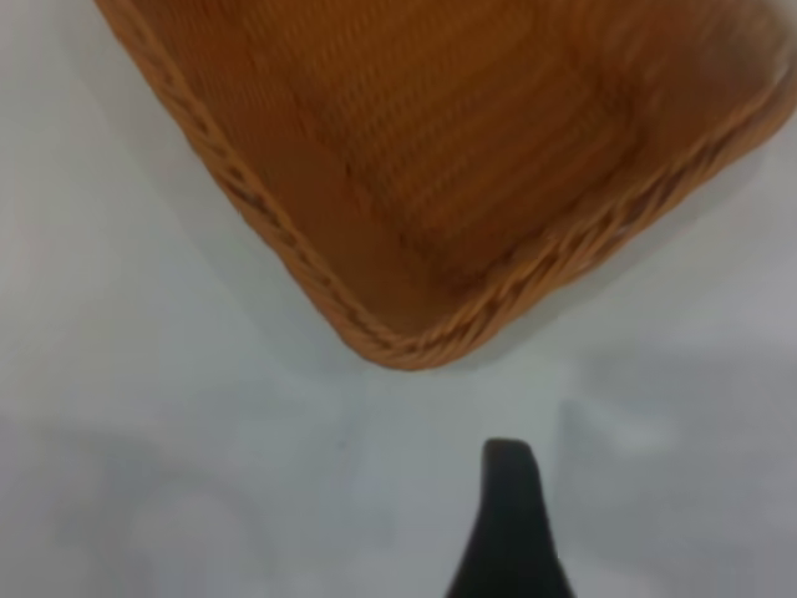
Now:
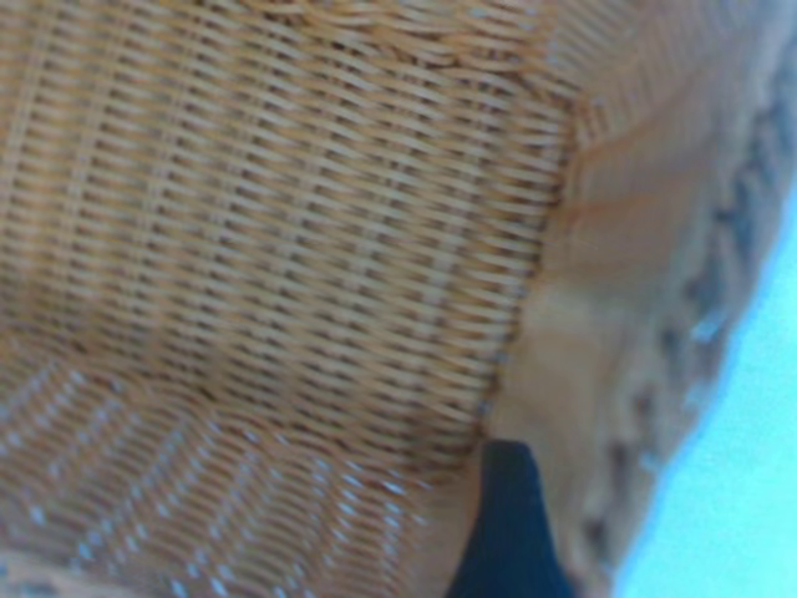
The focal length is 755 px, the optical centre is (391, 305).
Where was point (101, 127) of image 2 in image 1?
out of view
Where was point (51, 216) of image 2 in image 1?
out of view
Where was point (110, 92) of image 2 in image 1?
out of view
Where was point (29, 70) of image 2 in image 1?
out of view
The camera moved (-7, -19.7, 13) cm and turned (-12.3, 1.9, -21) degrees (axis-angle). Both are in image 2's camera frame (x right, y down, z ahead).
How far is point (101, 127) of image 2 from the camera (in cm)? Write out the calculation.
Same point in image 1: out of view, so can't triangulate
Estimated depth ≈ 24.1 cm
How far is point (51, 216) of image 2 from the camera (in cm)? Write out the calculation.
Same point in image 1: out of view, so can't triangulate
Estimated depth ≈ 24.3 cm
